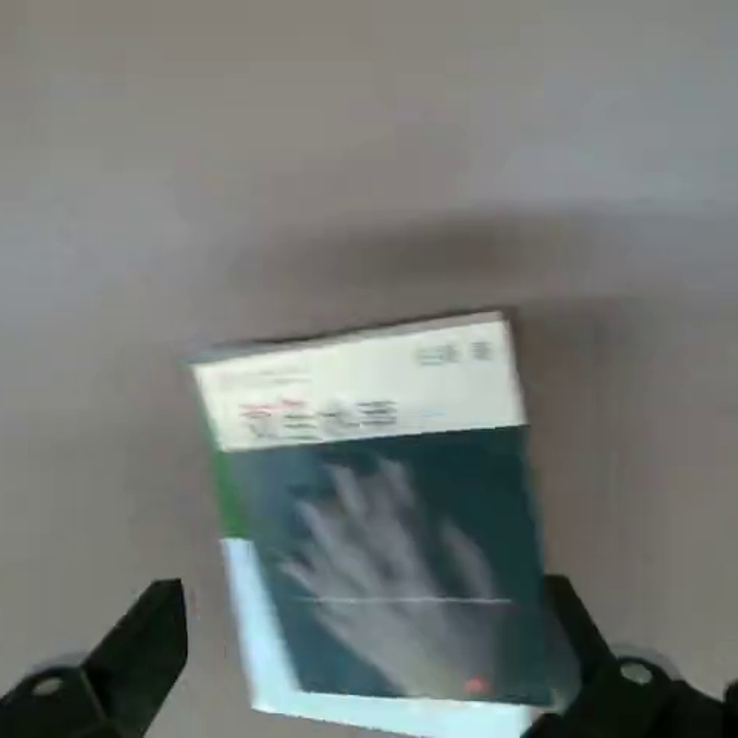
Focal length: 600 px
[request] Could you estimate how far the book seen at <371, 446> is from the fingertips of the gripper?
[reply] roughly 14.9 cm
